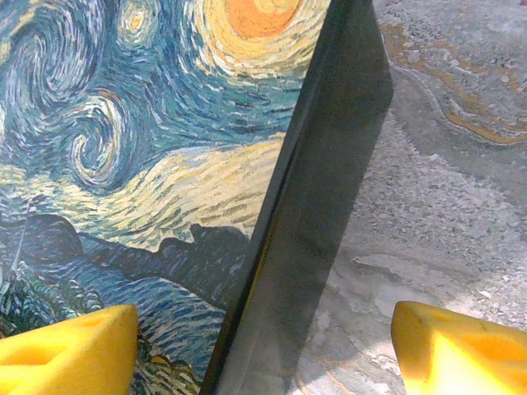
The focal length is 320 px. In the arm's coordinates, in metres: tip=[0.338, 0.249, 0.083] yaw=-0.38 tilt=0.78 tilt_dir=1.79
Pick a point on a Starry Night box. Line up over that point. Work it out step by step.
Starry Night box: at (124, 164)
Where the gripper would land: (268, 319)
Error right in the image: about -0.038 m
Error up in the image: about 0.047 m
Image right, in the arm's axes = (cos(yaw), sin(yaw)) = (cos(-0.38), sin(-0.38)) = (0.929, -0.371)
Image up, in the arm's axes = (-sin(yaw), cos(yaw)) = (0.371, 0.929)
Move = error right * image right + error up * image up = -0.038 * (0.929, -0.371) + 0.047 * (0.371, 0.929) = (-0.018, 0.058) m
Goal = tip + move = (0.338, 0.249) + (-0.018, 0.058) = (0.320, 0.307) m
Distance to move = sqrt((-0.018)^2 + 0.058^2) = 0.061 m
Lined up before the move (within 0.02 m)? 0.061 >= 0.02, so no
